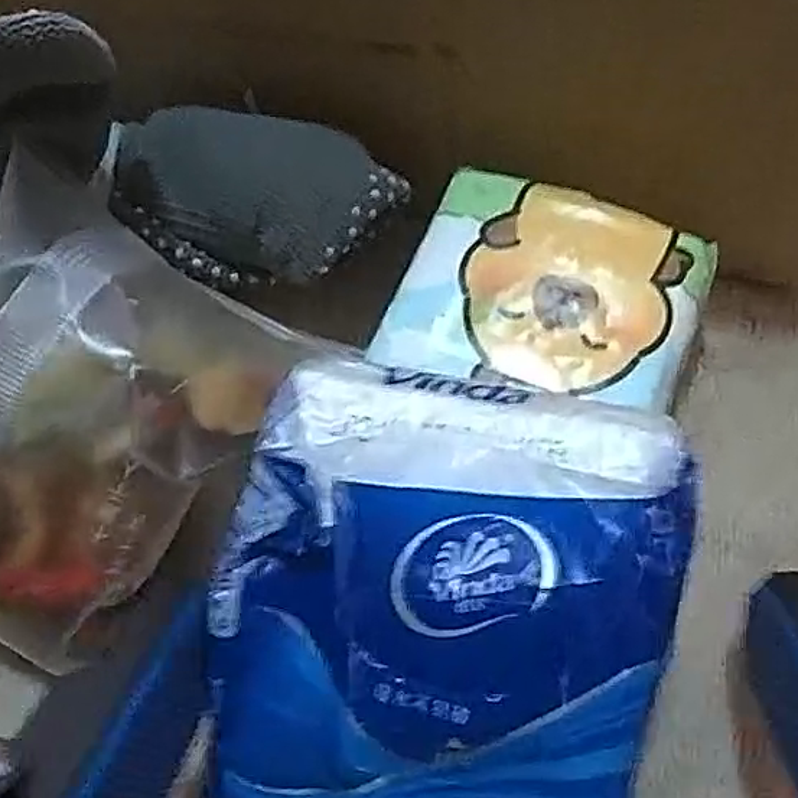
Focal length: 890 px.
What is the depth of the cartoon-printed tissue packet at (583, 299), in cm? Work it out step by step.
Real span: about 4.6 cm
Endpoints: (412, 262), (698, 324)
Span in the image = sqrt((698 - 412)^2 + (324 - 262)^2) = 293 px
Distance from the camera = focal length * real span / span in the image = 890 * 4.6 / 293 = 14.0 cm
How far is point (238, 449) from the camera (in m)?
0.14
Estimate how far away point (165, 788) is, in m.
0.09
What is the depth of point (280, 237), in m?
0.14
